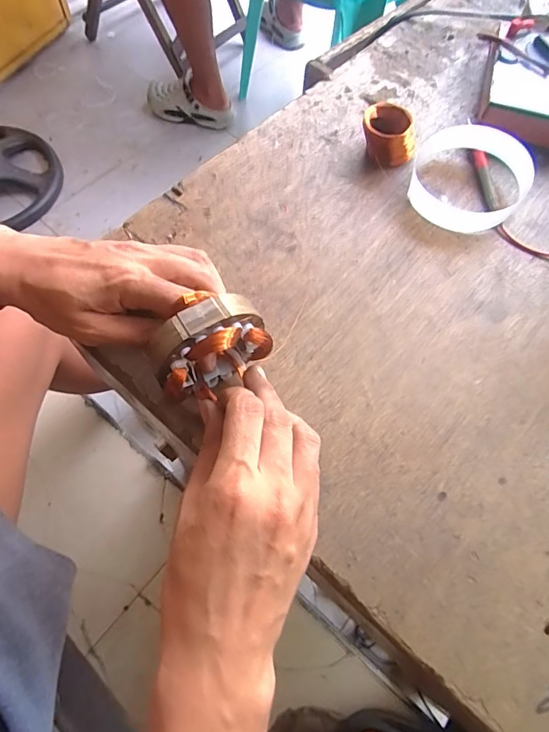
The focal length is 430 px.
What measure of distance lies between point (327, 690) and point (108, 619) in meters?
0.339

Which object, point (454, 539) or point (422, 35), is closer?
point (454, 539)

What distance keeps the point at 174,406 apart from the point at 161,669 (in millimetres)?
146

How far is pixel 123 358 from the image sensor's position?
29.9cm

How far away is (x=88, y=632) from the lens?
650 millimetres

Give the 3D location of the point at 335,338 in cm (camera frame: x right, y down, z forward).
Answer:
(4.6, -2.1, 32.1)

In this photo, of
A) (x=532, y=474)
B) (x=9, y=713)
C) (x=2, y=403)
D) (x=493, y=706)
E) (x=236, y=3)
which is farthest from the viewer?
(x=236, y=3)

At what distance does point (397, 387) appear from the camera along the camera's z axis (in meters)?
0.307

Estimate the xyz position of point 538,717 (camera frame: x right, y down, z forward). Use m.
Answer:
(0.140, 0.186, 0.234)

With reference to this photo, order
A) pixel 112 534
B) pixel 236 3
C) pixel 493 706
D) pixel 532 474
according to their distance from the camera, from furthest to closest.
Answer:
pixel 236 3 > pixel 112 534 > pixel 532 474 > pixel 493 706

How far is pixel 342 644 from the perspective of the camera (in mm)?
671

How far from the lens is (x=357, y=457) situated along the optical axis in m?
0.286

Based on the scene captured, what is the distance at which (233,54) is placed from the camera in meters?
1.458

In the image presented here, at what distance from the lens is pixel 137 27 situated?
62.64 inches

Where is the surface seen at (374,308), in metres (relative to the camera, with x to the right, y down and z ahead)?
(0.078, -0.045, 0.334)

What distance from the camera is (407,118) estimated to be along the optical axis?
369mm

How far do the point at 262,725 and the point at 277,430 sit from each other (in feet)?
0.458

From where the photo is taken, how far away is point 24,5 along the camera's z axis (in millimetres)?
1318

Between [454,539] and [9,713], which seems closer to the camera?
[454,539]

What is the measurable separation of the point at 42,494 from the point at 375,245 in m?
0.687

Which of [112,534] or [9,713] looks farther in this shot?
[112,534]

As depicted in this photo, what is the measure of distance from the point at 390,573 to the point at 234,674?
0.104 m

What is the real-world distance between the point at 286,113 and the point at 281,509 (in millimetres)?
376
